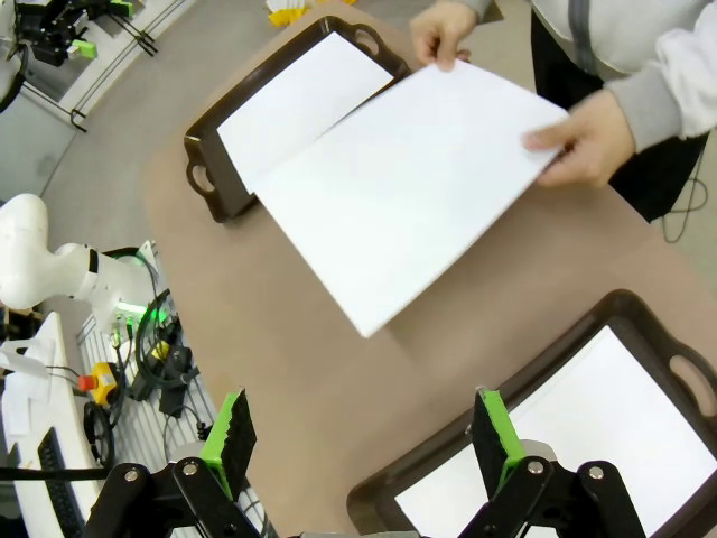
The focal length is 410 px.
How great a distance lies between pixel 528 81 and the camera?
4.839 ft

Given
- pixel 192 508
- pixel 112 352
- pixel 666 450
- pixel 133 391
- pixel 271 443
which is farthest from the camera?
pixel 112 352

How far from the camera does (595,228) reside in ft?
1.342

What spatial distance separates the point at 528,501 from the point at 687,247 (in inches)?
58.22

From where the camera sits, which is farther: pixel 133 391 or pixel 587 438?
pixel 133 391

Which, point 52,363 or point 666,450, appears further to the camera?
point 52,363

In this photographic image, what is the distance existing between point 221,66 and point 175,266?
2.386 meters

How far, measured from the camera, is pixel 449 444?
403 mm

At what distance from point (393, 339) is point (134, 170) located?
271.8 cm

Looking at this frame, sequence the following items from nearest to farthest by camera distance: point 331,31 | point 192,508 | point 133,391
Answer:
point 192,508 < point 331,31 < point 133,391

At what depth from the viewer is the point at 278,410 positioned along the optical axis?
0.503 metres

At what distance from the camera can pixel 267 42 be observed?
2.304 metres

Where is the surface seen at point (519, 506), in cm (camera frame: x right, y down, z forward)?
(3.4, 4.8, 7.3)

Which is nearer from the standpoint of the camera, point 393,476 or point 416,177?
point 416,177

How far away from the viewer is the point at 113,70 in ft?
10.407

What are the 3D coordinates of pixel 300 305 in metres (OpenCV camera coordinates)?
(-0.082, 0.033, 0.534)

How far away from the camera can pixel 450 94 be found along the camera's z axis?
0.405 m

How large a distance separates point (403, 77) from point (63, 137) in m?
4.402

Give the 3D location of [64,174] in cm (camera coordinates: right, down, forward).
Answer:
(-297.5, -106.4, 315.3)

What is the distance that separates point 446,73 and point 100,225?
9.370ft

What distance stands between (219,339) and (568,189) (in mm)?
522

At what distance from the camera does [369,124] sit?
16.63 inches

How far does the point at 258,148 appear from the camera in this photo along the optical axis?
651 millimetres
